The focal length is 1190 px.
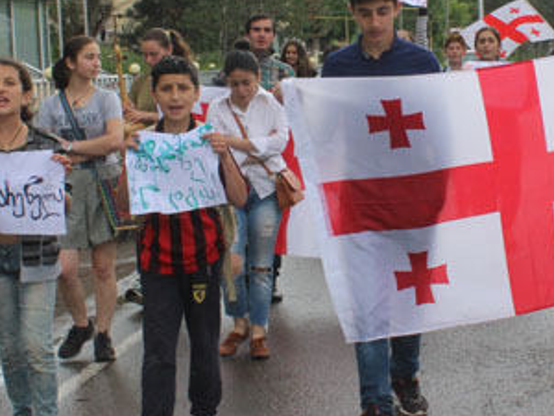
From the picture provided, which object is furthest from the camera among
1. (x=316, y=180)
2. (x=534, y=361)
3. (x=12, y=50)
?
(x=12, y=50)

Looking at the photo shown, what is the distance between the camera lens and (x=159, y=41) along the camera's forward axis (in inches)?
335

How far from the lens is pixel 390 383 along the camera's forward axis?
546 centimetres

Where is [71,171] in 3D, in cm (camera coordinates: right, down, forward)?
(-125, -23, 756)

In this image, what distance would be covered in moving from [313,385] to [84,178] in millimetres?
2043

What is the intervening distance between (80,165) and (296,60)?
9.91 ft

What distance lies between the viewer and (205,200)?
5.35m

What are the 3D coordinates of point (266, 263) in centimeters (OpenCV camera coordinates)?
(-6, 34, 736)

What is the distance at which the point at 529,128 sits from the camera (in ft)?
17.8

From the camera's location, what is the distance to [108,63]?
158ft

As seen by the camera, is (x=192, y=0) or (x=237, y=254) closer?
(x=237, y=254)

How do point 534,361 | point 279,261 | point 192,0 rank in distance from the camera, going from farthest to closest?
point 192,0 → point 279,261 → point 534,361

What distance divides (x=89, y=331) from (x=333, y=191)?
2.94 m

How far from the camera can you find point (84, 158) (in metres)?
6.15

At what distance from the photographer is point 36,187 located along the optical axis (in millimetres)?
5605

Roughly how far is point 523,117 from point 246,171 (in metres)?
2.32

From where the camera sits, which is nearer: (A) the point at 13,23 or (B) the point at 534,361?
(B) the point at 534,361

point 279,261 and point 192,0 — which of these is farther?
point 192,0

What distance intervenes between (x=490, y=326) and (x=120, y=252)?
5605mm

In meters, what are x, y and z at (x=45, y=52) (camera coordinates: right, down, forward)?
(-6.65, -4.50, 35.82)

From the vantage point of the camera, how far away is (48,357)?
18.4 feet

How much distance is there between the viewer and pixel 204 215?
17.7ft

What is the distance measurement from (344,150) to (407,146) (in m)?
0.29
